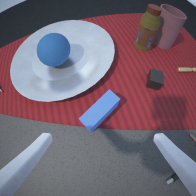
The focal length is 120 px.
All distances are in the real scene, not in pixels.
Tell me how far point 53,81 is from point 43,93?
3.7 centimetres

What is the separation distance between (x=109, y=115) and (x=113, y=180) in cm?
11.3

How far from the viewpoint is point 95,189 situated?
16.3 centimetres

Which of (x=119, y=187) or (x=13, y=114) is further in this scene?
(x=13, y=114)

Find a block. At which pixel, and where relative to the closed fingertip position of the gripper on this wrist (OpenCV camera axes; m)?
(99, 110), offset (-0.002, -0.019, 0.077)

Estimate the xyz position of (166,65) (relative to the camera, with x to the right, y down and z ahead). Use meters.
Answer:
(0.165, -0.079, 0.260)

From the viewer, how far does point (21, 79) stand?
9.14 inches

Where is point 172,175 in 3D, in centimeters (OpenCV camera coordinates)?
(13.0, 13.7, 15.9)

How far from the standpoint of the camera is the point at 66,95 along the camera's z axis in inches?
8.25

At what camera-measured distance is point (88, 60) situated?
0.259 metres

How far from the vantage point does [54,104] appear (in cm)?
22.5

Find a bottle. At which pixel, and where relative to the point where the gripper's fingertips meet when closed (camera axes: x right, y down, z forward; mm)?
(148, 28), offset (100, -182, 107)

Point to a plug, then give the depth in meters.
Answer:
(172,179), 0.153 meters

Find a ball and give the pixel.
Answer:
[53, 49]

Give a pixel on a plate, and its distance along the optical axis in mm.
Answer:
(69, 74), 246 mm

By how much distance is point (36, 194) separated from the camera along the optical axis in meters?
0.154

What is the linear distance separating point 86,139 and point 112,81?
12.1cm

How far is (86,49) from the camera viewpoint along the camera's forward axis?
0.900 feet

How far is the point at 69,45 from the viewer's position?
0.735ft

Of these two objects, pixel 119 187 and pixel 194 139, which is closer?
pixel 119 187

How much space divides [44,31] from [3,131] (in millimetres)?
283

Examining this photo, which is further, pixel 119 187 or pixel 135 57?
pixel 135 57
